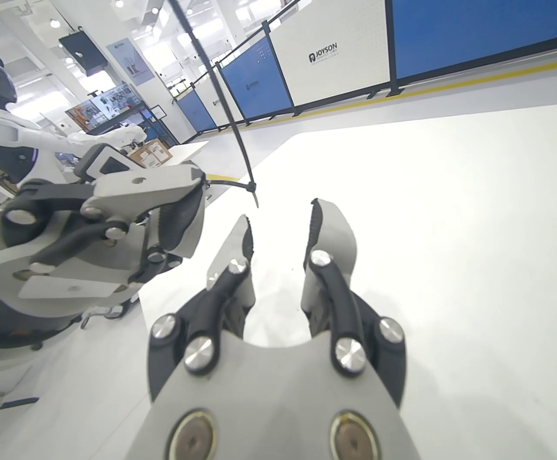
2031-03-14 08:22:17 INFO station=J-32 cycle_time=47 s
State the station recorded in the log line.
The station recorded is J-32.
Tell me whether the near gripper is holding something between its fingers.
No, it's empty.
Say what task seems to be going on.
Unclear; the open gripper is over an empty white surface.
Camera distance of the spot at (130, 60)? Reply in plain English.
The distance between the lens and the spot at (130, 60) is 121.6 in.
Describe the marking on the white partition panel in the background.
It has a dark logo with the word JOYSON on it.
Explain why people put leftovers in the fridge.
The cold slows the growth of bacteria, so the food stays safe to eat for longer.
Does the gap between the lens and the point at (200, 248) exceed 6.7 in?
Yes
